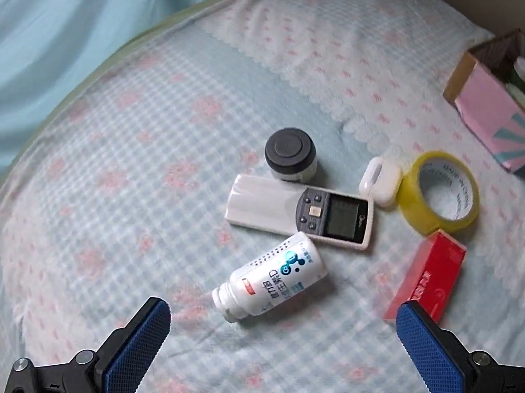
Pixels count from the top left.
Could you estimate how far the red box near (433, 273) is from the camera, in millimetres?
219 mm

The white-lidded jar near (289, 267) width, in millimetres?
44 mm

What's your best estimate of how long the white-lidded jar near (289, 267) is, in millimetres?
101 mm

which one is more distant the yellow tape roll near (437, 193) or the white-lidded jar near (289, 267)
the yellow tape roll

